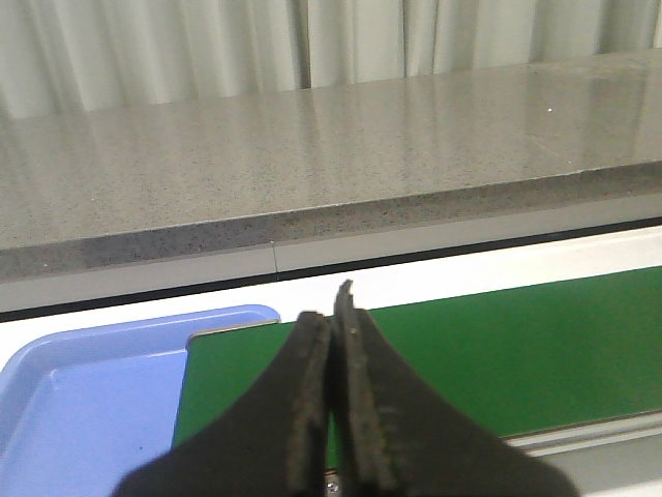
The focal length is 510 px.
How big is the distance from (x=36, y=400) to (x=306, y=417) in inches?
19.95

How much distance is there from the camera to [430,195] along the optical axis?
1.957ft

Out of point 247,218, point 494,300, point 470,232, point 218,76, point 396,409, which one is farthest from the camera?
point 218,76

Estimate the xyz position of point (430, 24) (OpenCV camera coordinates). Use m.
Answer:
(0.210, -0.430, 1.087)

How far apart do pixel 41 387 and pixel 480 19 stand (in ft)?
3.431

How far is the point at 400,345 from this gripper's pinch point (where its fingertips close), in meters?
0.297

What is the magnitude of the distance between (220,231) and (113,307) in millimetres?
156

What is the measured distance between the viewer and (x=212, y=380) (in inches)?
15.14

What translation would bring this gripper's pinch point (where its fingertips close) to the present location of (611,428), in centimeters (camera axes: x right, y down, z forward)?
(17.6, 9.3, 20.7)

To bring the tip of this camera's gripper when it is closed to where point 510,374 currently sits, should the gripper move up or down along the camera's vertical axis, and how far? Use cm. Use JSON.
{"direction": "down", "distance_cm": 7.1}

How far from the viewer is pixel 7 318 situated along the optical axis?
1.942 feet

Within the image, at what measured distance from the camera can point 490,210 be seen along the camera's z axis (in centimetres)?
61.9

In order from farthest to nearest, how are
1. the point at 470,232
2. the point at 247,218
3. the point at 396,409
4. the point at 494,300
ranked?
the point at 470,232, the point at 247,218, the point at 494,300, the point at 396,409

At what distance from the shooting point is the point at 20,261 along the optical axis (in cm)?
55.8

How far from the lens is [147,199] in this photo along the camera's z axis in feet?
2.100

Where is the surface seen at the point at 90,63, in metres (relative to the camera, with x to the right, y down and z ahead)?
(-0.478, -0.325, 1.020)

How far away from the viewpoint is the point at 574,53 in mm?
1191

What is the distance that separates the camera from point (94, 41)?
100.3cm

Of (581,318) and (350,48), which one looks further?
(350,48)

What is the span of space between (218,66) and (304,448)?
3.612 ft

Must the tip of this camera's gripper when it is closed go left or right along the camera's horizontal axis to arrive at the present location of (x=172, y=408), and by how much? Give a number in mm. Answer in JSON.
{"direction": "left", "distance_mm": 140}

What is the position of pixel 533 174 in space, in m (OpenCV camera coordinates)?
(0.243, -0.064, 0.618)

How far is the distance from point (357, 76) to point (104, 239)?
71.8 cm

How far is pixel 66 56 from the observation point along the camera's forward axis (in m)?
1.007

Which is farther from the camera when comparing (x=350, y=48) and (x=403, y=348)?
(x=350, y=48)

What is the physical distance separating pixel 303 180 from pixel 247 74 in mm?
527

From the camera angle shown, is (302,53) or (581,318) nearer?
(581,318)
